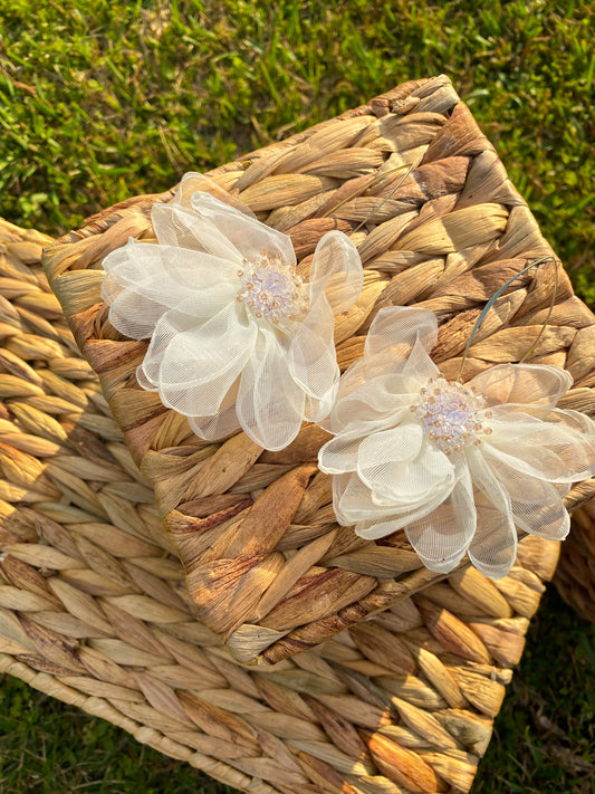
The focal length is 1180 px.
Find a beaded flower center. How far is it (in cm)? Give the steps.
Position in the image: (452, 414)
Endpoints: (424, 388), (480, 442)
Size in pixels = sqrt((480 - 424)^2 + (442 - 388)^2) = 78 px
Physical size ≈ 2.4 cm
Distance = focal length * physical size / size in pixels = 1180 * 2.4 / 78 = 36.3 cm
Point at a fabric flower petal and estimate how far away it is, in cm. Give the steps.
Position in the image: (162, 286)
Endpoints: (102, 290), (237, 280)
Size in pixels = sqrt((237 - 102)^2 + (290 - 280)^2) = 135 px
Physical size ≈ 4.3 cm
Distance = focal length * physical size / size in pixels = 1180 * 4.3 / 135 = 37.6 cm
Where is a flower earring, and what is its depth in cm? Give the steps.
Position in the image: (233, 317)
Endpoints: (153, 208), (325, 415)
Size in pixels = sqrt((325 - 153)^2 + (415 - 208)^2) = 269 px
Physical size ≈ 8.5 cm
Distance = focal length * physical size / size in pixels = 1180 * 8.5 / 269 = 37.3 cm
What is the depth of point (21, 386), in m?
0.451
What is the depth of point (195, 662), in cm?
43.9
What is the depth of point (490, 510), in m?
0.370
